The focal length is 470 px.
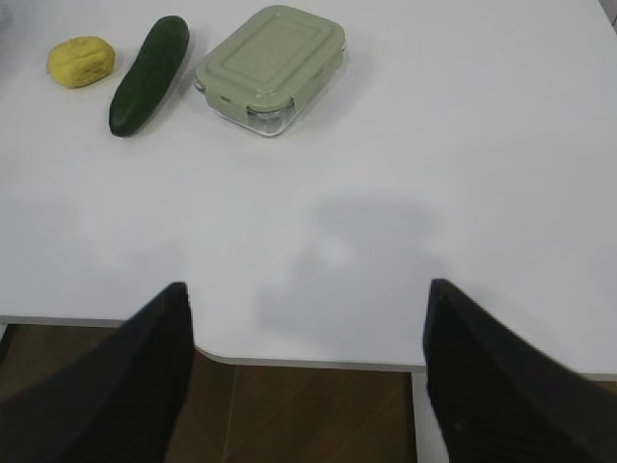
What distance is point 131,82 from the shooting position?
1.488 ft

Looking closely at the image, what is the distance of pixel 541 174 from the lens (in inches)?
16.64

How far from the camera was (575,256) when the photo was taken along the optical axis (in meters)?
0.376

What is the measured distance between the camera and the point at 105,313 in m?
0.361

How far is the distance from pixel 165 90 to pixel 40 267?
20.5 centimetres

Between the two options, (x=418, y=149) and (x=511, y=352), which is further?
(x=418, y=149)

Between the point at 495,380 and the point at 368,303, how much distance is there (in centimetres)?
28.2

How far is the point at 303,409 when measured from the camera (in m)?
1.109

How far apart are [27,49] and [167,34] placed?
0.618 feet

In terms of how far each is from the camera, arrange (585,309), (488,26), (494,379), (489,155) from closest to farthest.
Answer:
(494,379)
(585,309)
(489,155)
(488,26)

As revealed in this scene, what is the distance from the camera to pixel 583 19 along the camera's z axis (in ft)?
1.802

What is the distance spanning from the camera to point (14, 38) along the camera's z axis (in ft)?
1.853

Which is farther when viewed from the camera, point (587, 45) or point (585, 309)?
point (587, 45)

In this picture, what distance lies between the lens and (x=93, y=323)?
0.363 metres

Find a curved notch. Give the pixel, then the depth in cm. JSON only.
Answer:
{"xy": [223, 360], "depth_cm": 34.5}

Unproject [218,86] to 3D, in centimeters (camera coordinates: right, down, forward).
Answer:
(-8.1, -11.3, 41.9)

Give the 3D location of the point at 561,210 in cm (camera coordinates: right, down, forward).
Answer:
(21.1, -0.3, 40.0)

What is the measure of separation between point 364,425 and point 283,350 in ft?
2.787
